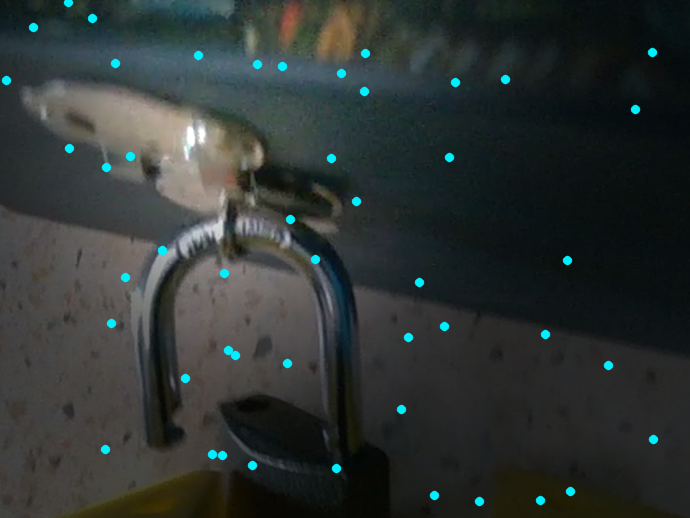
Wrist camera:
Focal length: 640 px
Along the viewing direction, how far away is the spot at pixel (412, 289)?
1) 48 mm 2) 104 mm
2) 104 mm
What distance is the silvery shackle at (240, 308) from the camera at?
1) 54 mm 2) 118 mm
2) 118 mm
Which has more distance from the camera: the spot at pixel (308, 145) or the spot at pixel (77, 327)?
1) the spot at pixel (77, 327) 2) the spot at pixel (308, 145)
1) the spot at pixel (77, 327)
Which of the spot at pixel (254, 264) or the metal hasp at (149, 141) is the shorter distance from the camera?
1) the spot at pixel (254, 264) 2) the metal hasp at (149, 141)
2) the metal hasp at (149, 141)
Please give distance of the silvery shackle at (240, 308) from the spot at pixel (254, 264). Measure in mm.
9 mm
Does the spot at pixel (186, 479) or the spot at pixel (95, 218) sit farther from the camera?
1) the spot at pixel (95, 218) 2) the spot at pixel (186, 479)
1) the spot at pixel (95, 218)
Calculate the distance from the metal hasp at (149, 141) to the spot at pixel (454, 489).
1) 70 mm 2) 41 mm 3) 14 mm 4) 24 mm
1) 70 mm
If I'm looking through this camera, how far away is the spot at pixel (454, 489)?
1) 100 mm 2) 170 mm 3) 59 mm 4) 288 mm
1) 100 mm
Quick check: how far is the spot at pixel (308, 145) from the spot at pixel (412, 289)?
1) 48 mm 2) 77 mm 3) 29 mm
1) 48 mm
